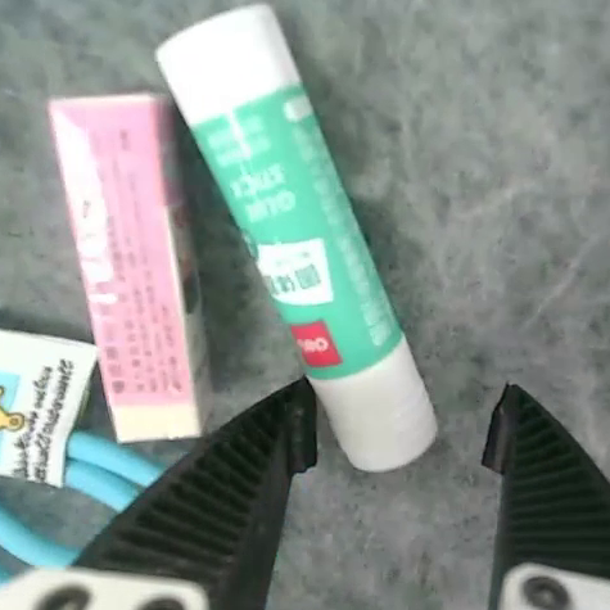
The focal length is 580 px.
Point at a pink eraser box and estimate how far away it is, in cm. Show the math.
Location: (136, 257)
Endpoints: (108, 97), (161, 439)
Size in the image = sqrt((161 - 108)^2 + (439 - 97)^2) = 346 px
Actual size: about 5.8 cm
Distance = focal length * actual size / size in the image = 580 * 5.8 / 346 = 9.7 cm
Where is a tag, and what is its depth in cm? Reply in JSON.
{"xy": [7, 400], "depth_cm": 10.8}
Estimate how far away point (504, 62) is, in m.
0.11
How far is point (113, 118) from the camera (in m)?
0.09
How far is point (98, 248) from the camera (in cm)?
9.3
